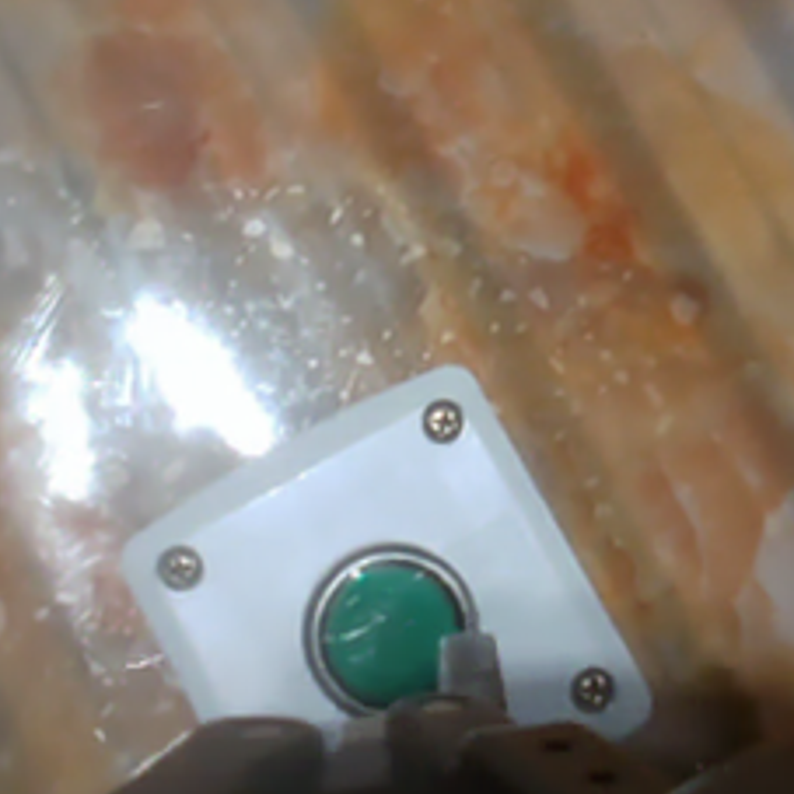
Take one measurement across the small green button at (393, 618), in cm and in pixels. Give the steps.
Real span: about 2.4 cm
Edge pixels: (353, 700), (419, 569)
Apparent span = sqrt((419 - 353)^2 + (700 - 569)^2) = 147 px
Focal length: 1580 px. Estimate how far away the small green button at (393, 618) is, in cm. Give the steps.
Depth = focal length * real span / apparent span = 1580 * 2.4 / 147 = 25.8 cm
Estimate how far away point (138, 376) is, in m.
0.35
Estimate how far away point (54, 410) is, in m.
0.34
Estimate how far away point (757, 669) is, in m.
0.35
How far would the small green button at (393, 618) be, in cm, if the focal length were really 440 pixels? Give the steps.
Depth = focal length * real span / apparent span = 440 * 2.4 / 147 = 7.2 cm
